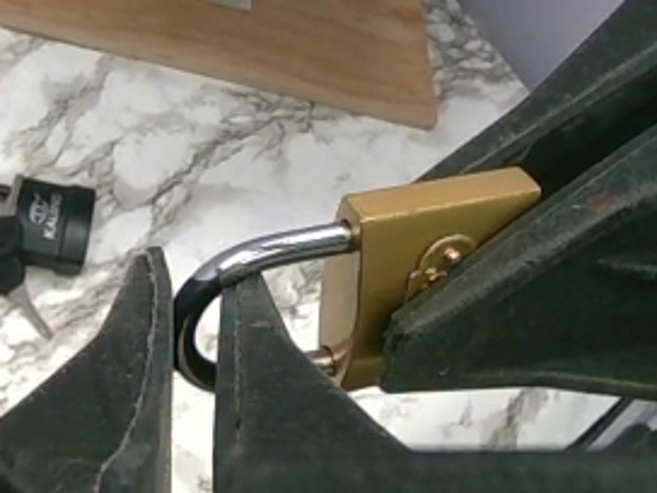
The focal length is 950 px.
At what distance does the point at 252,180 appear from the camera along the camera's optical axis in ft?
2.295

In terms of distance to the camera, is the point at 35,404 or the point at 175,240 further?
the point at 175,240

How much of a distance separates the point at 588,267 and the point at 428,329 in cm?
2.6

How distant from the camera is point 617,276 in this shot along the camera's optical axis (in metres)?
0.149

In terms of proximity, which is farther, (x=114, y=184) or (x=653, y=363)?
(x=114, y=184)

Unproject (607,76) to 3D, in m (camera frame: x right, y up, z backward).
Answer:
(0.045, 0.028, -0.154)

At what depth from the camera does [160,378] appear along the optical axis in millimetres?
97

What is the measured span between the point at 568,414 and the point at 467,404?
9.0cm

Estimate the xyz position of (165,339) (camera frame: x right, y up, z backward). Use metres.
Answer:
(-0.019, -0.011, -0.109)

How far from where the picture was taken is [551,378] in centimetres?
15.7

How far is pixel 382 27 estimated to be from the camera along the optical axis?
822 millimetres

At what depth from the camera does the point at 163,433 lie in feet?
0.269

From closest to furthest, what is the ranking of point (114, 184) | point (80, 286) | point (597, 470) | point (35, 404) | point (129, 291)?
point (597, 470) → point (35, 404) → point (129, 291) → point (80, 286) → point (114, 184)

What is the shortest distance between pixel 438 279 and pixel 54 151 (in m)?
0.531

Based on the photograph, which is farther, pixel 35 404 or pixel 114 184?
pixel 114 184

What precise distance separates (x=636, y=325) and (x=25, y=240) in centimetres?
47.1

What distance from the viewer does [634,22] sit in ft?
0.512

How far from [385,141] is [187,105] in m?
0.171

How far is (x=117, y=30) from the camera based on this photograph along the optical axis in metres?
0.691

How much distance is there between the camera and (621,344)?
161 millimetres

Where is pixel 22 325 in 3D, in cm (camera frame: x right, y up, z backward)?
(-18.7, -4.8, -57.0)

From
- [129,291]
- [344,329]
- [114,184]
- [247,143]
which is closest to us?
[129,291]

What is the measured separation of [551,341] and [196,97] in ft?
1.923
